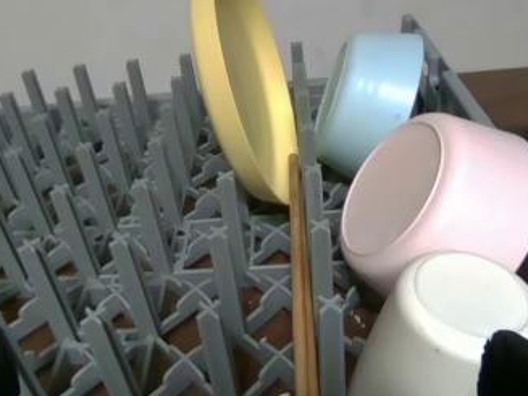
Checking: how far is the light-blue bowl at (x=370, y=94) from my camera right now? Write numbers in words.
three hundred thirty-seven millimetres
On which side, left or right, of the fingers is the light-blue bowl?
right
